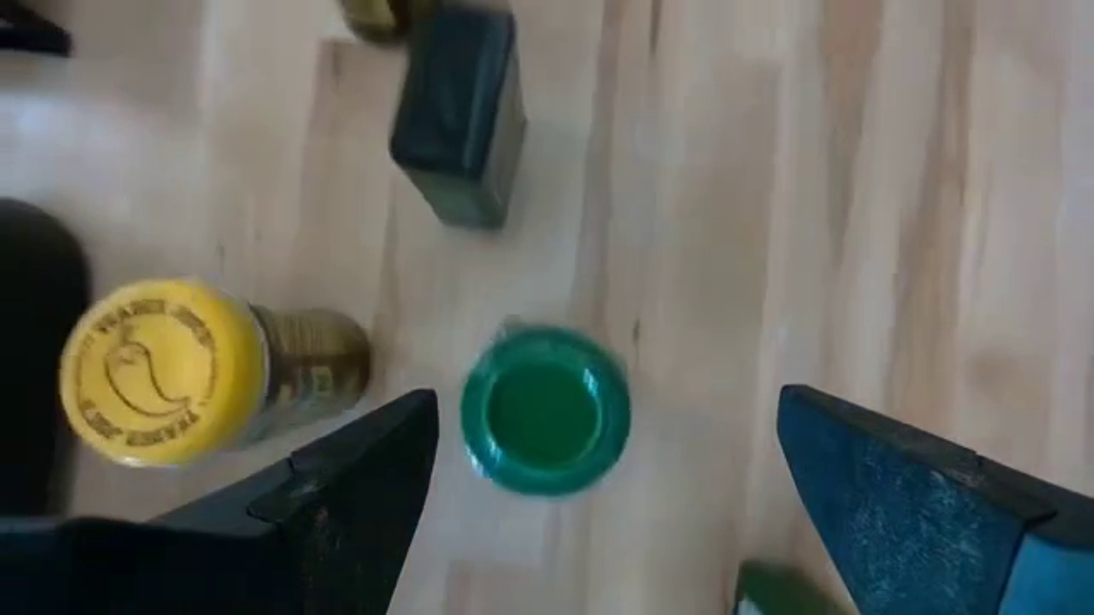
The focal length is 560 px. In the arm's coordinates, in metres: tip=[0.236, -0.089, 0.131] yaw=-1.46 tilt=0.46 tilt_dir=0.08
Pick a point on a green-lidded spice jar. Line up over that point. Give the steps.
Green-lidded spice jar: at (544, 407)
Going straight down, the gripper lands at: (589, 402)
Error right in the picture ≈ -0.011 m
Error up in the picture ≈ -0.002 m
Picture right, in the arm's axes = (cos(yaw), sin(yaw)) = (cos(-1.46), sin(-1.46)) = (0.111, -0.994)
Picture up, in the arm's axes = (-sin(yaw), cos(yaw)) = (0.994, 0.111)
Move = error right × picture right + error up × picture up = -0.011 × (0.111, -0.994) + (-0.002) × (0.994, 0.111) = (-0.003, 0.011) m
New position = tip + move = (0.236, -0.089) + (-0.003, 0.011) = (0.233, -0.078) m
Length of the move = √((-0.003)² + 0.011²) = 0.011 m
Lined up before moving (within 0.02 m)? 0.011 < 0.02, so yes
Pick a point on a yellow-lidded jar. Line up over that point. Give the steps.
Yellow-lidded jar: at (199, 369)
Going straight down, the gripper lands at: (589, 402)
Error right in the picture ≈ -0.101 m
Error up in the picture ≈ 0.008 m
Picture right, in the arm's axes = (cos(yaw), sin(yaw)) = (cos(-1.46), sin(-1.46)) = (0.111, -0.994)
Picture up, in the arm's axes = (-sin(yaw), cos(yaw)) = (0.994, 0.111)
Move = error right × picture right + error up × picture up = -0.101 × (0.111, -0.994) + 0.008 × (0.994, 0.111) = (-0.003, 0.101) m
New position = tip + move = (0.236, -0.089) + (-0.003, 0.101) = (0.233, 0.012) m
Length of the move = √((-0.003)² + 0.101²) = 0.101 m
Lined up before moving (within 0.02 m)? 0.101 ≥ 0.02, so no
